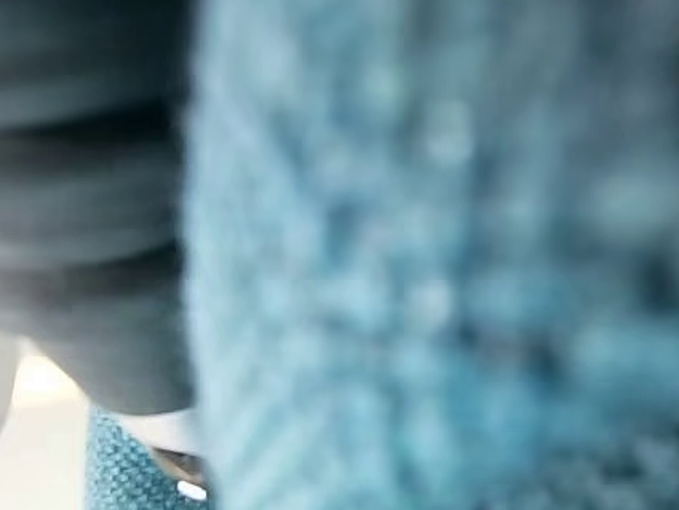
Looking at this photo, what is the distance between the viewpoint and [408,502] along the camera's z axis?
0.055 metres

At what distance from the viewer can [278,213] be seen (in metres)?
0.082

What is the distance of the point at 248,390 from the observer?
7.2 centimetres

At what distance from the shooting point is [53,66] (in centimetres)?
8.4

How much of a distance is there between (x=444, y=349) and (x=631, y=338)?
0.024 metres

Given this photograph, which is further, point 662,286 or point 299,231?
point 299,231

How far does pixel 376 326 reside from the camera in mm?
74

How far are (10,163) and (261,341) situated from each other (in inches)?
1.80

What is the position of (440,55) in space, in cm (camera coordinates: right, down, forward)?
(1.3, -2.6, 6.2)

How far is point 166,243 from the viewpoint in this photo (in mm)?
72

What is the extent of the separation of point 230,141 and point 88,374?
4.7 centimetres

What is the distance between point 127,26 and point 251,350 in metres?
0.058

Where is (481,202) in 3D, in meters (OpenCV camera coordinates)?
(0.019, -0.007, 0.063)

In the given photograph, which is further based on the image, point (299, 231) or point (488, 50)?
point (299, 231)

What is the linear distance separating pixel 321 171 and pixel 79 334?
0.141ft

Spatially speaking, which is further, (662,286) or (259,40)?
(259,40)

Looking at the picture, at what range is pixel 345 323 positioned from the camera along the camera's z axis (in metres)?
0.078

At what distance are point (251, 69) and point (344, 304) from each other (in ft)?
0.129

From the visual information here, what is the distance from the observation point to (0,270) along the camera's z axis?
0.223 ft

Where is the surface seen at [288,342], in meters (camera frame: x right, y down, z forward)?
(-0.009, 0.016, 0.086)

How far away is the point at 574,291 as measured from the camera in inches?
2.30
